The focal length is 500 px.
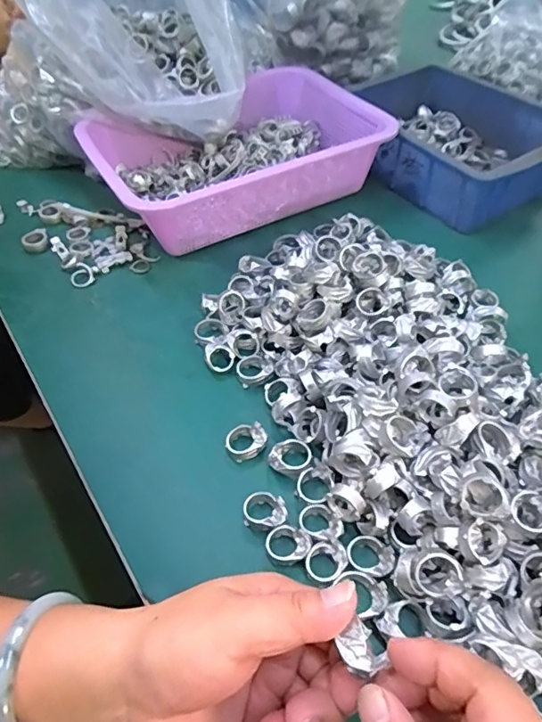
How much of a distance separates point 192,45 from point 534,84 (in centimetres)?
40.7

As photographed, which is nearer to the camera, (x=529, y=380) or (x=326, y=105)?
(x=529, y=380)

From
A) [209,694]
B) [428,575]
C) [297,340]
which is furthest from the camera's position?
[297,340]

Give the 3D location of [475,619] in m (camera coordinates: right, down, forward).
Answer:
(0.110, 0.139, 0.271)

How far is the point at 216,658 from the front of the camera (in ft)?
0.64

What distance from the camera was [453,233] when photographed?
533mm

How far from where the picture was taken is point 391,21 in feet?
2.12

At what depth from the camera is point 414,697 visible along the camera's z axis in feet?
0.64

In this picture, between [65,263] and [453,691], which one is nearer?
[453,691]

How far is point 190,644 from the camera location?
0.20 meters

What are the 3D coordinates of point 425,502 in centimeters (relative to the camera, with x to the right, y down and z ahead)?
(9.2, 8.4, 30.0)

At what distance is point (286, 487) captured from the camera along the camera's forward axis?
350mm

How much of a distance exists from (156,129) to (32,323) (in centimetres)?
27.1

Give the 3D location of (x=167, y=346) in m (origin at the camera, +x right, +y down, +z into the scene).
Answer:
(-0.091, -0.013, 0.441)

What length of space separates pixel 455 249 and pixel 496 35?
325 mm

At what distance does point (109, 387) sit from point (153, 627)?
0.794 feet

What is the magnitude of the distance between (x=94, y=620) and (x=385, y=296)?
0.31 metres

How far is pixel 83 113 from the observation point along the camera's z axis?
1.813ft

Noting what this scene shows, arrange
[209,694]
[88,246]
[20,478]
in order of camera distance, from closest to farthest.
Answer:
[209,694]
[88,246]
[20,478]

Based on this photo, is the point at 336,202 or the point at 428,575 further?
the point at 336,202

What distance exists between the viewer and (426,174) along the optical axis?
1.754 ft

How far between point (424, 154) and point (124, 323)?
0.35 meters

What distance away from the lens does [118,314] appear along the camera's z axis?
0.47 metres
